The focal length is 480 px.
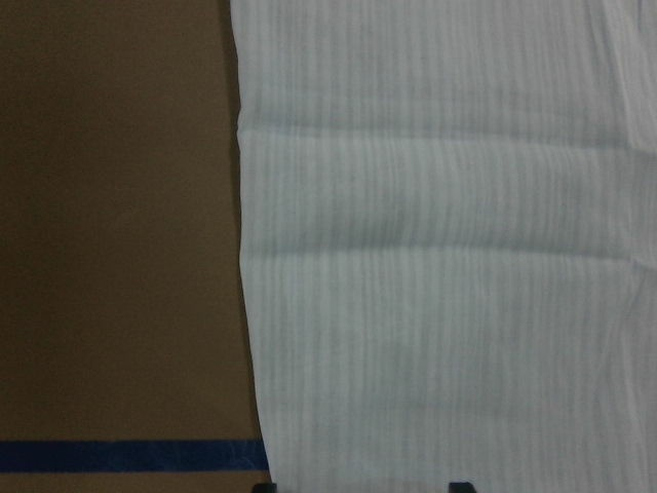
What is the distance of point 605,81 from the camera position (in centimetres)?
18.5

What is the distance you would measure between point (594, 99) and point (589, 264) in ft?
0.21

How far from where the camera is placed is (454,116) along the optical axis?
17.6 cm

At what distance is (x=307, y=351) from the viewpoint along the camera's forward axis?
162mm

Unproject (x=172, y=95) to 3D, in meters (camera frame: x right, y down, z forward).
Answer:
(-0.054, -0.053, 0.165)

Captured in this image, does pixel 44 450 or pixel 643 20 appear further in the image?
pixel 643 20

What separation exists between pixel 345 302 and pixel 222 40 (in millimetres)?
102

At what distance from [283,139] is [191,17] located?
5.4 cm

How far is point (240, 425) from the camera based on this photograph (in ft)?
0.52

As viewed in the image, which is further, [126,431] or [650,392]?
[650,392]

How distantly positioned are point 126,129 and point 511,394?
0.16 metres

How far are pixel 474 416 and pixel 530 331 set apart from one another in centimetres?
3.6

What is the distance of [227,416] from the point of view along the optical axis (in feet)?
0.52

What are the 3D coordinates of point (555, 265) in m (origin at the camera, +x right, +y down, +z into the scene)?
(0.083, 0.006, 0.175)

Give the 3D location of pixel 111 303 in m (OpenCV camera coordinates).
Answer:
(-0.071, 0.018, 0.156)

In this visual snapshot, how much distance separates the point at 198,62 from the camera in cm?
16.7

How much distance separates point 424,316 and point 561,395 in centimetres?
5.8

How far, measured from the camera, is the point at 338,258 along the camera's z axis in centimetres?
16.6

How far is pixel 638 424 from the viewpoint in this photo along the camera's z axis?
0.17 metres

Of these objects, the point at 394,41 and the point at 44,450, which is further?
the point at 394,41

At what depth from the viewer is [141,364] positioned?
0.16 meters
